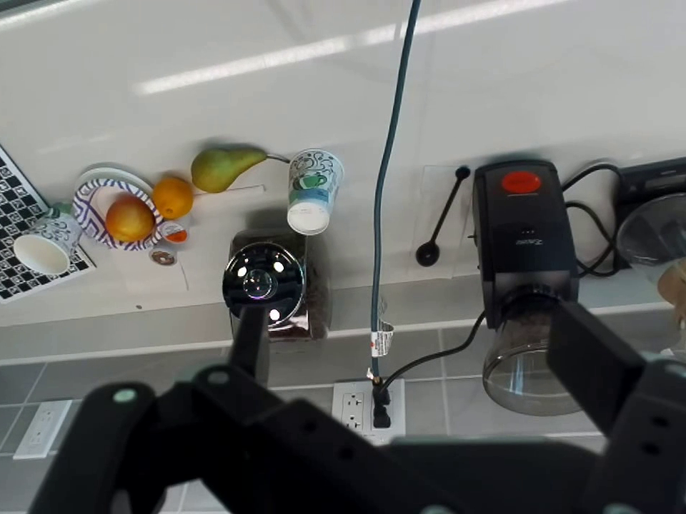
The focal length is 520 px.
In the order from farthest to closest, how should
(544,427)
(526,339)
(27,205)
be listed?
(27,205) > (544,427) > (526,339)

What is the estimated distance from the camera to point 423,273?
95.3 centimetres

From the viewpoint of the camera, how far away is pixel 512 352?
0.589m

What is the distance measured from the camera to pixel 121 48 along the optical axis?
696 mm

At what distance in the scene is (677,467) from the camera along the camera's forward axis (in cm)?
8.3

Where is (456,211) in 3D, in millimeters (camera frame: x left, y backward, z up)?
(-183, -856, 73)

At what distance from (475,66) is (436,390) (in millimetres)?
469

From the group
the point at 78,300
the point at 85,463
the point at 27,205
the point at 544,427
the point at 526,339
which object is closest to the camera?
the point at 85,463

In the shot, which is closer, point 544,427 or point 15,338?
point 544,427

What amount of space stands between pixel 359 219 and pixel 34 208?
21.80 inches

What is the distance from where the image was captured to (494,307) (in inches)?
27.00

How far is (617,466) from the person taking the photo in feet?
0.263

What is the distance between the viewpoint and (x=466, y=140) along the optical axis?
76.3 cm

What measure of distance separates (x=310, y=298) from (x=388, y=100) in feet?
1.025

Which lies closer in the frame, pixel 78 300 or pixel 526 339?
pixel 526 339

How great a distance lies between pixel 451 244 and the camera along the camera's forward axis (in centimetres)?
90.3

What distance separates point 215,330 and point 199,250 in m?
0.166

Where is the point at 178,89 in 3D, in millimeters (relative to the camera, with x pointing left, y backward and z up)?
(233, -732, 237)

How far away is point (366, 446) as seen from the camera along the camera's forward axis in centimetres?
8.7

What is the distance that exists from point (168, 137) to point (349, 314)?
425 mm

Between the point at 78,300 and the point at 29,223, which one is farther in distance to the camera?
the point at 78,300

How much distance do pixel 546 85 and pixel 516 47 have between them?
0.224 ft

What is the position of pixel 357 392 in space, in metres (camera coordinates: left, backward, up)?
(-0.023, -0.837, -0.217)
